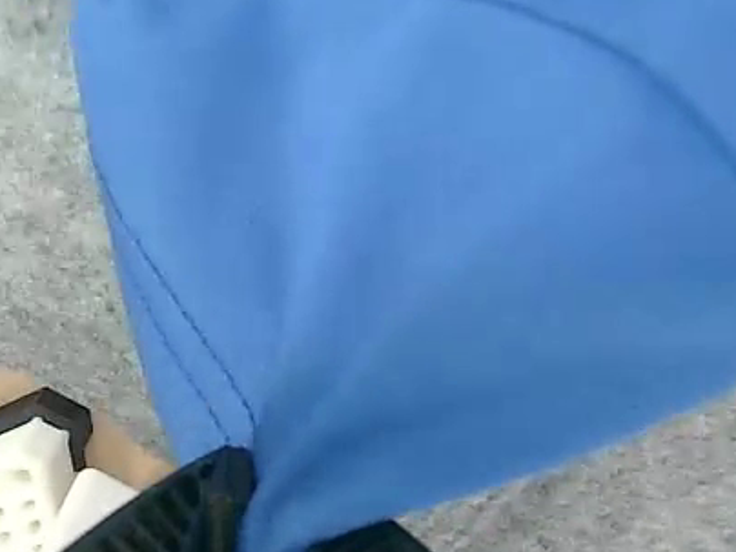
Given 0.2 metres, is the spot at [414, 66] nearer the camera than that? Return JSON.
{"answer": true}
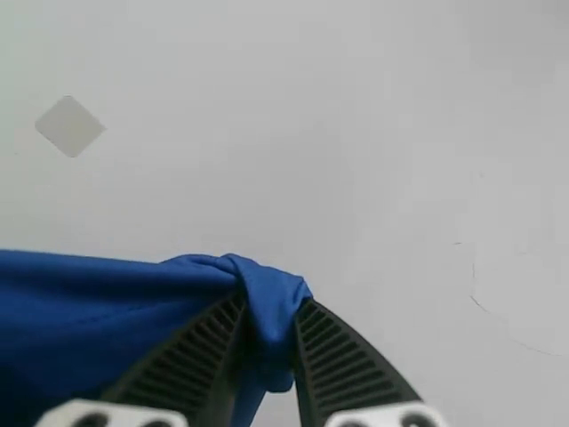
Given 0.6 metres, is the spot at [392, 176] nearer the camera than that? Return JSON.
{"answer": true}
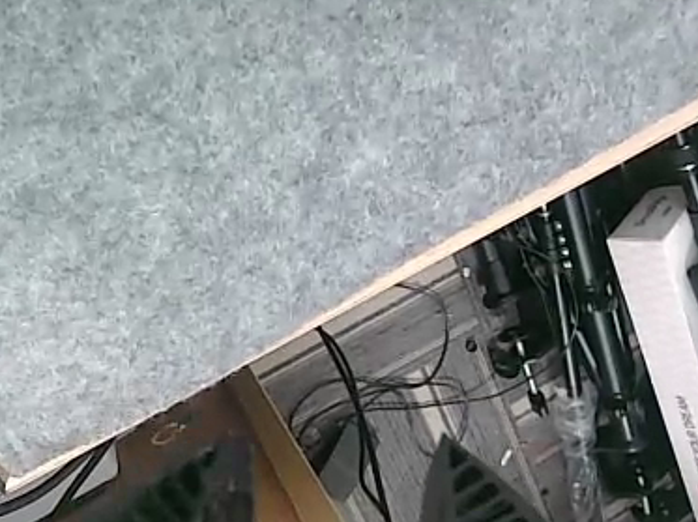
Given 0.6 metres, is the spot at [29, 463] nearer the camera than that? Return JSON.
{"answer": true}
